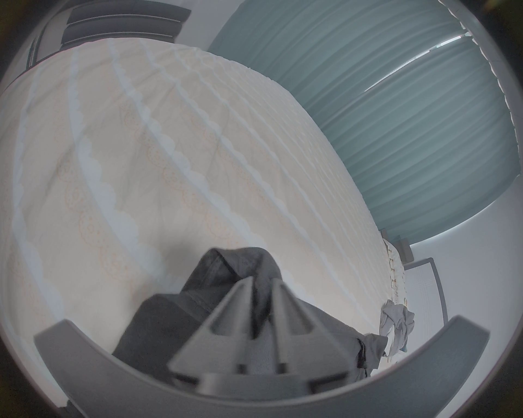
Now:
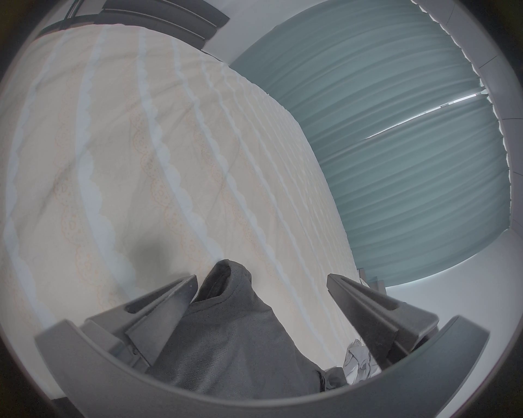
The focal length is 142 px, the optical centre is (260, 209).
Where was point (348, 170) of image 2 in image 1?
[351, 128]
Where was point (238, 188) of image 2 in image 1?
[235, 147]
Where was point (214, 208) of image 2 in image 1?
[212, 165]
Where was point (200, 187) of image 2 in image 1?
[195, 148]
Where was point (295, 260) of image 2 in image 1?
[310, 214]
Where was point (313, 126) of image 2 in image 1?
[305, 91]
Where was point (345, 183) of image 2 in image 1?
[351, 142]
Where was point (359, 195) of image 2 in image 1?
[368, 152]
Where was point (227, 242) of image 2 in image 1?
[232, 195]
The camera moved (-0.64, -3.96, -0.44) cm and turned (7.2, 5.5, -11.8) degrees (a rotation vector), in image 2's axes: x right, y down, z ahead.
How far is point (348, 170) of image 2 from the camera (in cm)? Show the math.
Same point in image 1: (351, 128)
Lens distortion: too large to triangulate
Depth by eye ~ 113.8 cm
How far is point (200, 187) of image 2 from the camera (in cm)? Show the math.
Same point in image 1: (195, 148)
Lens distortion: too large to triangulate
Depth by eye ~ 14.6 cm
